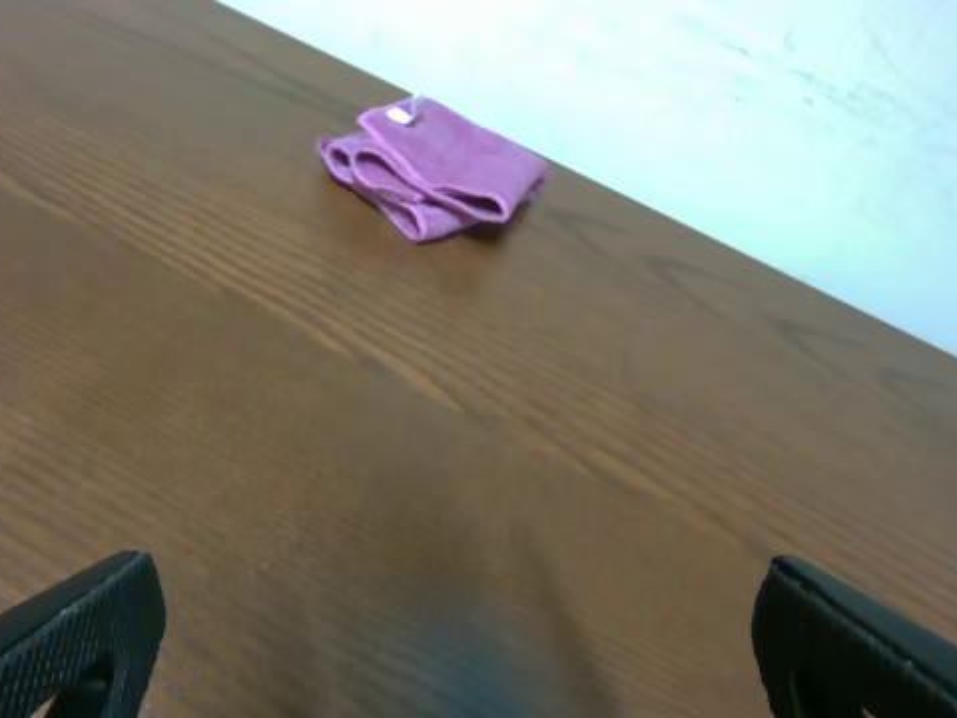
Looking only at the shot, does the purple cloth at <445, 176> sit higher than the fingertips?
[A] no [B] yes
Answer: B
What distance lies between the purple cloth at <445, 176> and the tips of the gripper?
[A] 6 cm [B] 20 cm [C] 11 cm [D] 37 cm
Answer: D
